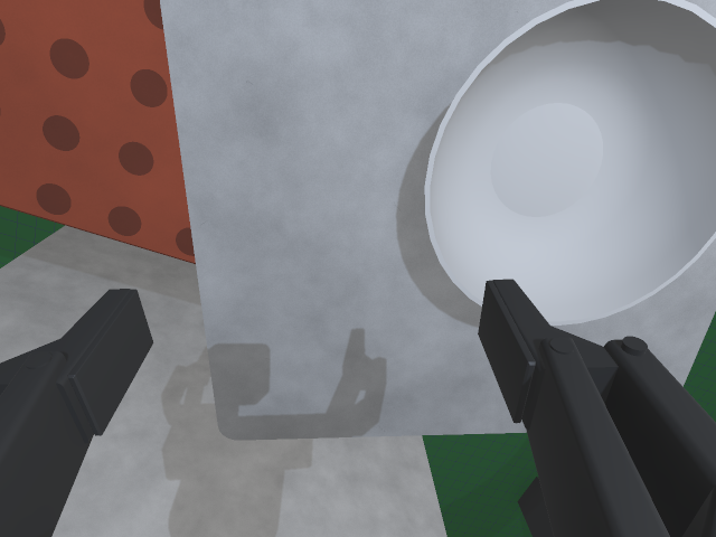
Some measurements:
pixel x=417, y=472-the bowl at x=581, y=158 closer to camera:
the bowl at x=581, y=158
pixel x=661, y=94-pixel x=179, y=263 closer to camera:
pixel x=661, y=94
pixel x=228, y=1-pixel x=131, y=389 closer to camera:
pixel x=228, y=1
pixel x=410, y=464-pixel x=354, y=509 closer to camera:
pixel x=354, y=509
